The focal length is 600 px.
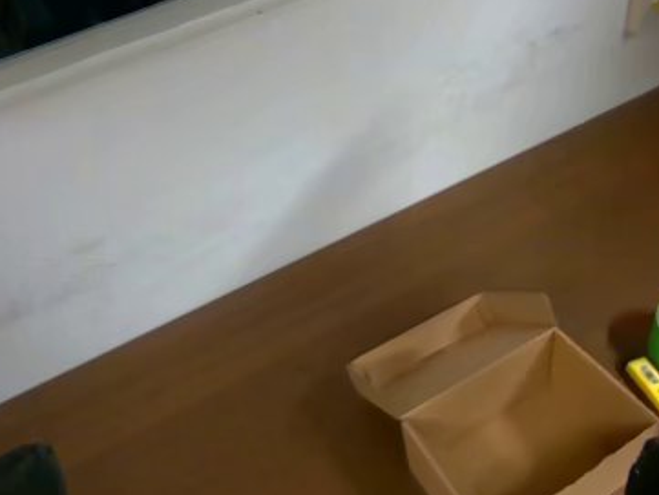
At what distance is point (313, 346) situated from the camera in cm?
76.8

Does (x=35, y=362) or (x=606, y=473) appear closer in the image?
(x=606, y=473)

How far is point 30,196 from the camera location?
66.0 centimetres

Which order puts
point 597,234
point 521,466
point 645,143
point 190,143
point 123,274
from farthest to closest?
point 645,143
point 597,234
point 123,274
point 190,143
point 521,466

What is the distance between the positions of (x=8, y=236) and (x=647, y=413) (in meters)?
0.681

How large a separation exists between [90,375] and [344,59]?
1.744 feet

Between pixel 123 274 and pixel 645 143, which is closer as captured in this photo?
pixel 123 274

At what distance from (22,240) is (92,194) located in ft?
0.305

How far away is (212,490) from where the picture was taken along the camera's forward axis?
649mm

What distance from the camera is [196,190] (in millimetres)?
749

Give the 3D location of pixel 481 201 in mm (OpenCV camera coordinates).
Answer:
(235, -70, 911)

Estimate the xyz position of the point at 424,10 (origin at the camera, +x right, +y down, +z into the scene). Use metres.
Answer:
(0.121, -0.300, 0.752)

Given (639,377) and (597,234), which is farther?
(597,234)

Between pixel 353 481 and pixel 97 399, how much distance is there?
1.179 ft

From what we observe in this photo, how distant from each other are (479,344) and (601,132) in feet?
1.756

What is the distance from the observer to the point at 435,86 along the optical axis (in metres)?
0.828

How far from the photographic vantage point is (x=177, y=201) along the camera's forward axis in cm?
74.6

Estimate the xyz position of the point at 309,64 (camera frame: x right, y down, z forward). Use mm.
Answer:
(-24, -220, 722)

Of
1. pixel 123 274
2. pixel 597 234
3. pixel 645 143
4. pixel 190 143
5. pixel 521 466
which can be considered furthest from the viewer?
pixel 645 143

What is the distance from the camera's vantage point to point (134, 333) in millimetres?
828

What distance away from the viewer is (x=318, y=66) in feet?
2.395

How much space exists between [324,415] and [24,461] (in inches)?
24.67

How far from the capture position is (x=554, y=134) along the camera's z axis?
0.995 m
